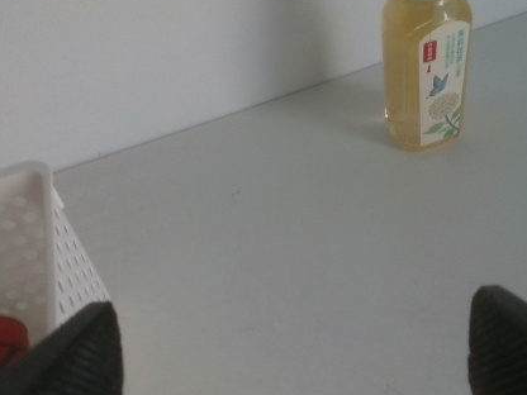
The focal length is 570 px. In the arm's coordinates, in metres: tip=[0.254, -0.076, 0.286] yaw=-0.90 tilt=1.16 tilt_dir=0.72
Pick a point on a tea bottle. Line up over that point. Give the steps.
Tea bottle: at (427, 67)
Where the gripper would land: below the image
Error right in the image ~ 0.094 m
Error up in the image ~ 0.321 m
Image right, in the arm's axes = (cos(yaw), sin(yaw)) = (cos(-0.90), sin(-0.90)) = (0.622, -0.783)
Image up, in the arm's axes = (-sin(yaw), cos(yaw)) = (0.783, 0.622)
Move = error right * image right + error up * image up = 0.094 * (0.622, -0.783) + 0.321 * (0.783, 0.622) = (0.310, 0.126) m
New position = tip + move = (0.254, -0.076) + (0.310, 0.126) = (0.564, 0.050) m
Distance to move = sqrt(0.310**2 + 0.126**2) = 0.335 m
Lined up before moving (within 0.02 m)? 0.335 >= 0.02, so no
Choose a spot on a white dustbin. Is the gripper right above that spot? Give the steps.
White dustbin: at (0, 232)
Where the gripper would land: below the image
Error right in the image ~ -0.225 m
Error up in the image ~ 0.208 m
Image right, in the arm's axes = (cos(yaw), sin(yaw)) = (cos(-0.90), sin(-0.90)) = (0.622, -0.783)
Image up, in the arm's axes = (-sin(yaw), cos(yaw)) = (0.783, 0.622)
Move = error right * image right + error up * image up = -0.225 * (0.622, -0.783) + 0.208 * (0.783, 0.622) = (0.023, 0.306) m
New position = tip + move = (0.254, -0.076) + (0.023, 0.306) = (0.277, 0.230) m
Distance to move = sqrt(0.023**2 + 0.306**2) = 0.307 m
Lined up (within 0.02 m)? 0.307 >= 0.02, so no
